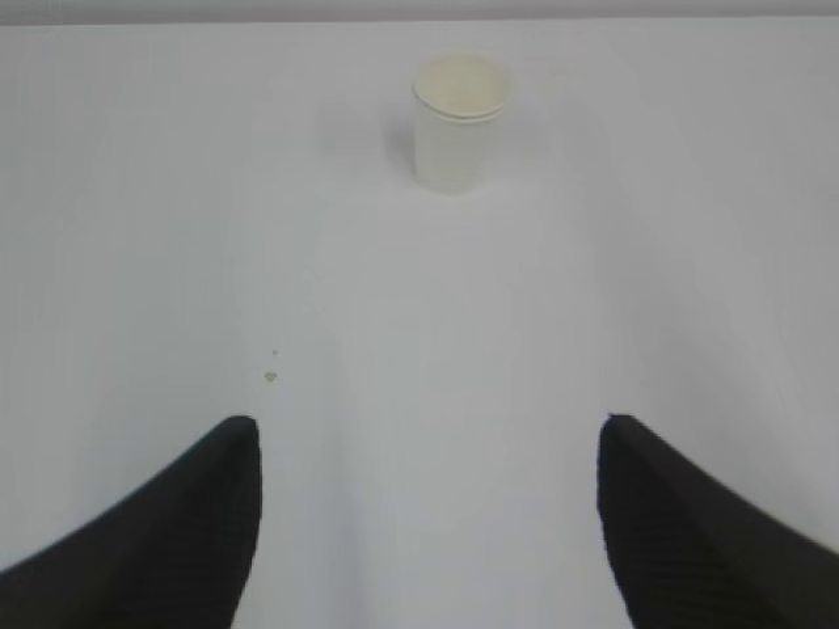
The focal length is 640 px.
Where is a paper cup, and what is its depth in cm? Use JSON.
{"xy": [462, 91], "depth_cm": 46.7}
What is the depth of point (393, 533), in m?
0.35
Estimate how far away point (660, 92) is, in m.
0.61
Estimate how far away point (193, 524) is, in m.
0.09
